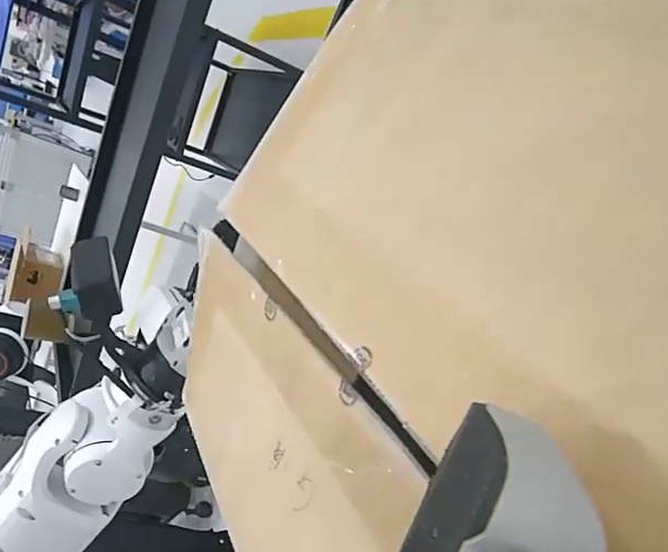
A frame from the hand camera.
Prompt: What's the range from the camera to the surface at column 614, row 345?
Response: ~12.6 centimetres

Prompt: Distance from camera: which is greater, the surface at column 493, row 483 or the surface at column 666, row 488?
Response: the surface at column 666, row 488

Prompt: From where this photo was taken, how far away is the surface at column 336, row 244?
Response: ~20.1 centimetres

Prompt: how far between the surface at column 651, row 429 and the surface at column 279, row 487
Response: ~12.9 centimetres

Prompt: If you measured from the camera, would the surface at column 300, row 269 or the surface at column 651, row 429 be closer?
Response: the surface at column 651, row 429

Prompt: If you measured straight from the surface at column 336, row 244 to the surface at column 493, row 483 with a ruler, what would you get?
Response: ~12.5 centimetres

